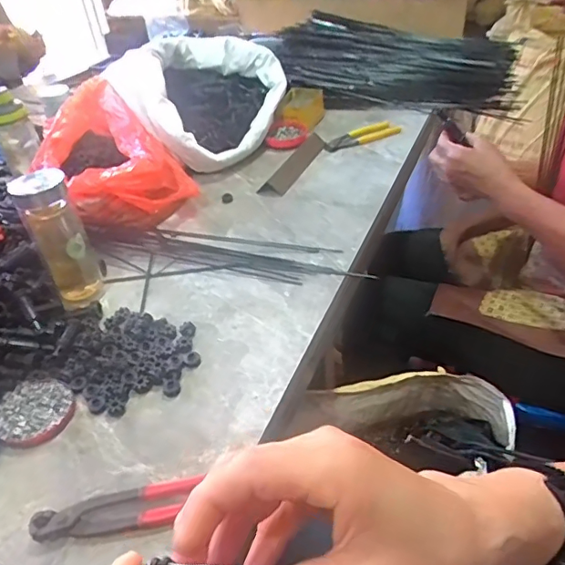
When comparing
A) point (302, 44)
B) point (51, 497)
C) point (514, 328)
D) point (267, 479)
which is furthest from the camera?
point (302, 44)

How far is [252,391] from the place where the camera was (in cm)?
55.3

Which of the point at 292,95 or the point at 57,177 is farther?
the point at 292,95

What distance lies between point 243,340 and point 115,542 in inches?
10.03

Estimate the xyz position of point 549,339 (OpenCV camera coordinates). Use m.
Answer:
(0.409, 0.087, 0.784)

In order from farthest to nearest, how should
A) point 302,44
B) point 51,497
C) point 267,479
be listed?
point 302,44 → point 51,497 → point 267,479

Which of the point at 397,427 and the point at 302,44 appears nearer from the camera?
the point at 397,427

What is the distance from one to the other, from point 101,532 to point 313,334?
294 mm

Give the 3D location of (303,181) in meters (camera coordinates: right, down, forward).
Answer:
(0.037, -0.180, 0.916)

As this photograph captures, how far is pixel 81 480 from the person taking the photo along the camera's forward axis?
19.14 inches

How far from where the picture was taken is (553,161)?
765 millimetres

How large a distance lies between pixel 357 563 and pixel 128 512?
0.997 feet

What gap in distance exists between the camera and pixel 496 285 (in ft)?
3.178

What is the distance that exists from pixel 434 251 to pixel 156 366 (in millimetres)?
638

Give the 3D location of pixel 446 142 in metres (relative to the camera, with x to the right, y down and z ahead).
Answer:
(0.234, -0.199, 0.730)

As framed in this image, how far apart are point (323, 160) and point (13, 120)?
546 millimetres

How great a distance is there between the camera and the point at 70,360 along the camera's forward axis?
59.1 centimetres

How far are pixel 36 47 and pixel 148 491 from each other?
1595 millimetres

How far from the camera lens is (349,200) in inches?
33.16

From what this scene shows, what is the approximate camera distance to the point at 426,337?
2.837 ft

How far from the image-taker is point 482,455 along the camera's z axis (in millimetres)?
572

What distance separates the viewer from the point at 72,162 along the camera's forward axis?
0.886 meters

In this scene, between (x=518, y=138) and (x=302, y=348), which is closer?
(x=302, y=348)
